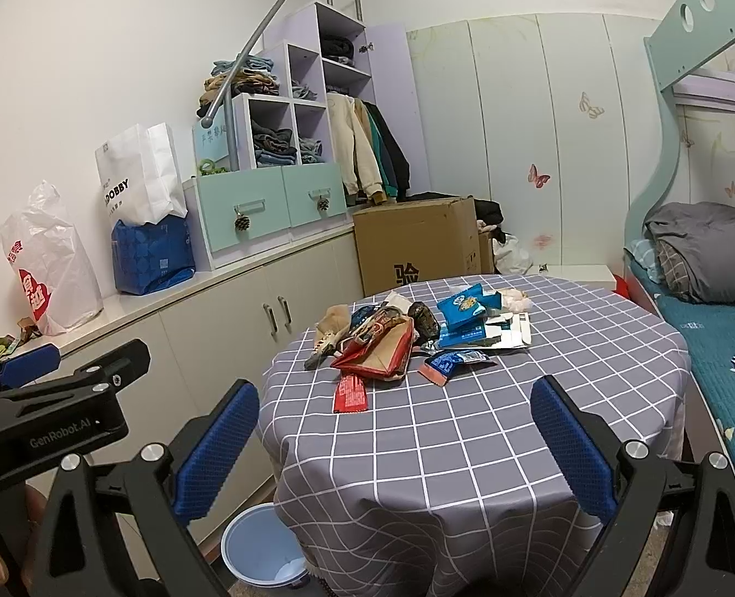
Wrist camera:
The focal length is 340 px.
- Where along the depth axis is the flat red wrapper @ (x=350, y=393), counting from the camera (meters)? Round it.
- about 0.37 meters
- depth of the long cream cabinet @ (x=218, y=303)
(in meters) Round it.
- about 0.89 meters
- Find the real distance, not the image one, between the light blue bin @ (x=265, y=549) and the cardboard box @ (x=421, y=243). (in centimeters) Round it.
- about 119 centimeters
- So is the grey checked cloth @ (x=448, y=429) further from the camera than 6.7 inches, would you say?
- yes
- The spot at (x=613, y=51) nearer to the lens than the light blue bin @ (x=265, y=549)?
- no
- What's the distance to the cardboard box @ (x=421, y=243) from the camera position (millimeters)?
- about 1287 millimeters
